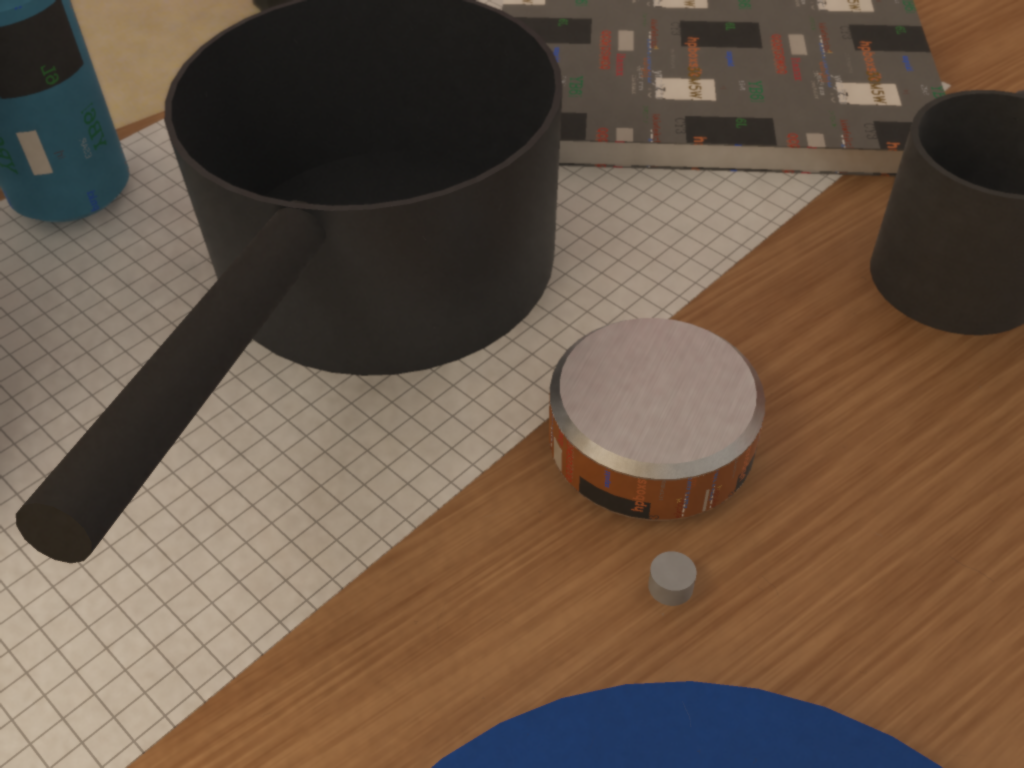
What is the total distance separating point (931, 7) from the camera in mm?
681

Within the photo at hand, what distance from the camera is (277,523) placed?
42.3 cm

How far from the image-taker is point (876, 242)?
51.0cm

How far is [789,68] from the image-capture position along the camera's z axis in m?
0.604

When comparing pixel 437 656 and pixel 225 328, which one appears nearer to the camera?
pixel 225 328

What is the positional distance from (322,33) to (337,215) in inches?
6.43

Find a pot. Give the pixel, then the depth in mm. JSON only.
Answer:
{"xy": [372, 266], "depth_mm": 425}

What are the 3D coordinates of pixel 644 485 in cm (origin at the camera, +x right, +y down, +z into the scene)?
(5.0, 3.8, 40.0)

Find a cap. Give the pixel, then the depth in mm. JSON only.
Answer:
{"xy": [672, 578], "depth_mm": 391}

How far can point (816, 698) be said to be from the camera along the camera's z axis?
0.371m

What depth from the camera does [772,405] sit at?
1.511 ft

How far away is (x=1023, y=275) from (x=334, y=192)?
1.088 ft

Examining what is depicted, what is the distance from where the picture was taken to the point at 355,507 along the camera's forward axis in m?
0.427

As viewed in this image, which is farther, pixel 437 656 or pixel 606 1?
pixel 606 1

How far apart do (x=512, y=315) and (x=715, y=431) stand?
0.122 metres

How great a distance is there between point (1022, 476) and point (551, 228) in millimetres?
225

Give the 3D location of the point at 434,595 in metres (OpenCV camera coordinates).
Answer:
(-0.029, 0.079, 0.401)

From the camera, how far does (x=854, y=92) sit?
58.7 cm

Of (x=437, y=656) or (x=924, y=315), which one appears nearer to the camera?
(x=437, y=656)
